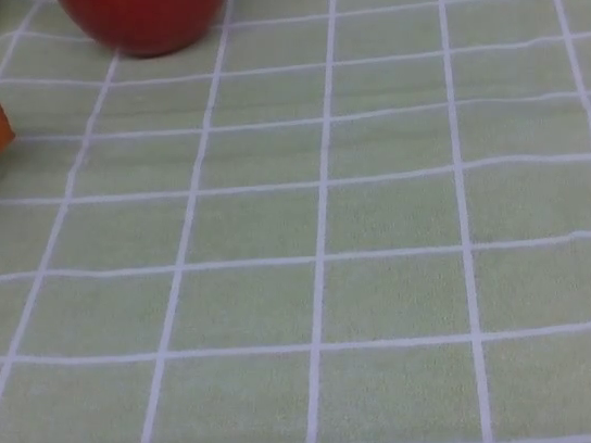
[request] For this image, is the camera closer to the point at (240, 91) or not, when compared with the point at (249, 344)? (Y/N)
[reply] N
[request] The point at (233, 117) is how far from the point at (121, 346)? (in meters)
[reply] 0.120 meters
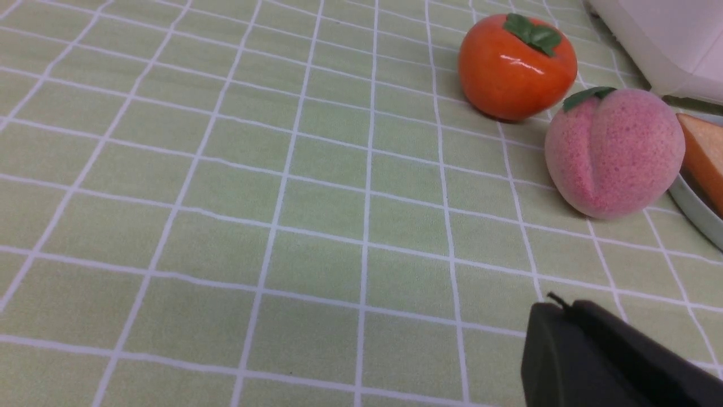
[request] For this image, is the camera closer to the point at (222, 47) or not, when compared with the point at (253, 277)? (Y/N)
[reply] N
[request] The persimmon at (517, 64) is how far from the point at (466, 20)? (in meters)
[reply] 0.170 meters
